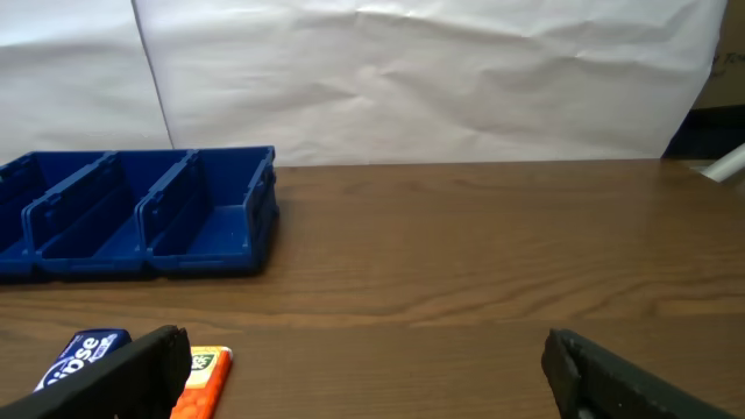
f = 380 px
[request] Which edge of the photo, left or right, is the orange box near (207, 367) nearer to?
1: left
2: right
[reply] 1
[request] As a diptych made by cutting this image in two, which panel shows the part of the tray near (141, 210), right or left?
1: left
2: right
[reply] 1
